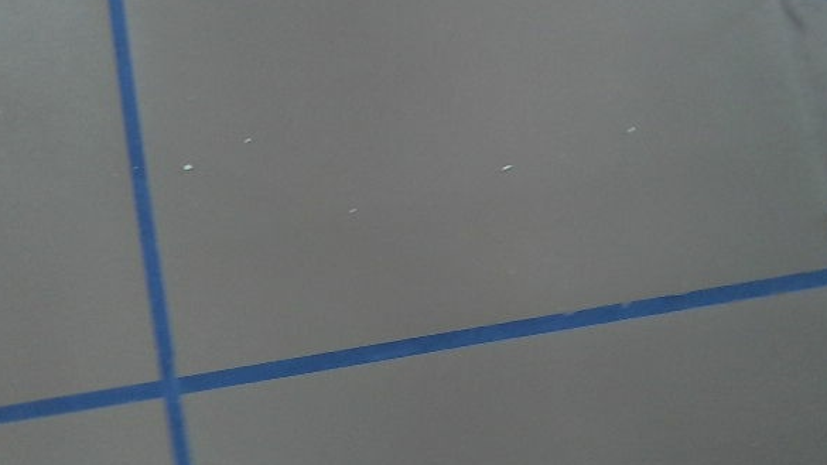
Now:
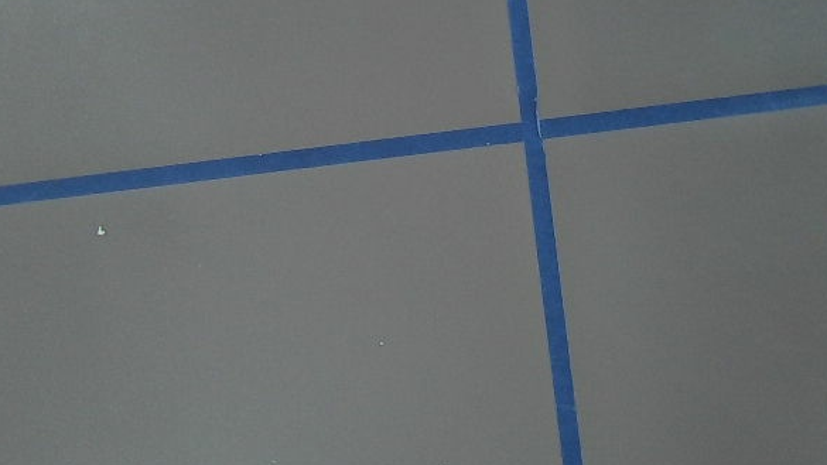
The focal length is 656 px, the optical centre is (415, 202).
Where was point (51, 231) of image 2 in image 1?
out of view
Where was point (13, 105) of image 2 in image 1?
out of view
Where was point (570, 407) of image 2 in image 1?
out of view
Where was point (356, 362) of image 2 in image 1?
out of view
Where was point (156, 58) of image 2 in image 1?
out of view
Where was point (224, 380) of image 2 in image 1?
out of view
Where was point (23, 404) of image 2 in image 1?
out of view
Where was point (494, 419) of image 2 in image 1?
out of view
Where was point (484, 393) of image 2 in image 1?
out of view
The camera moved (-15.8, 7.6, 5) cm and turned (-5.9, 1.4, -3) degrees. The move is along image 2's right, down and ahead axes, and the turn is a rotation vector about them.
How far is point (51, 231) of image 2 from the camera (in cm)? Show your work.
Match in image 1: out of view, so can't triangulate
Estimated depth ~ 33.9 cm
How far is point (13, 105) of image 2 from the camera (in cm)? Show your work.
Match in image 1: out of view, so can't triangulate
Estimated depth ~ 33.8 cm
